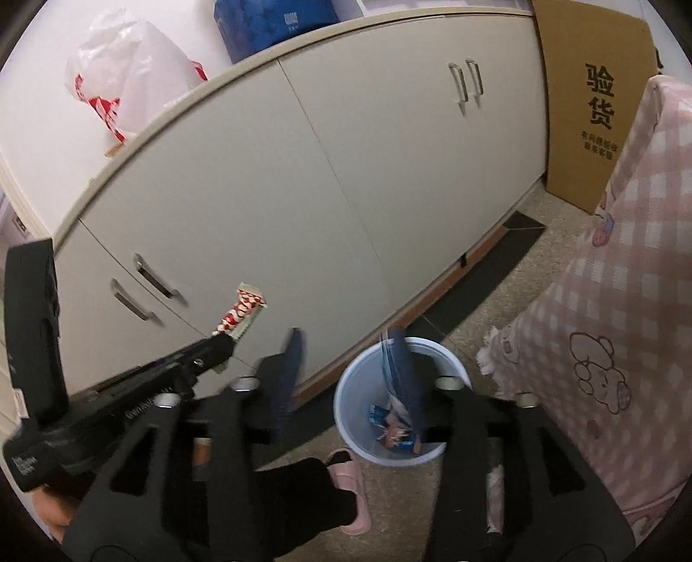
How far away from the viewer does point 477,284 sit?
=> approx. 78.2 centimeters
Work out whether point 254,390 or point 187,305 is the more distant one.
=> point 187,305
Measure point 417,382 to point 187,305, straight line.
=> approx. 45.5 centimeters
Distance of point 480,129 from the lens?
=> approx. 55.0 centimeters
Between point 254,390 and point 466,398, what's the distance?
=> approx. 6.6 centimeters
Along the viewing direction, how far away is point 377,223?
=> approx. 54.2 centimeters
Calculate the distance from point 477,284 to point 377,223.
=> approx. 45.3 centimeters
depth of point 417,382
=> approx. 7.9 centimeters
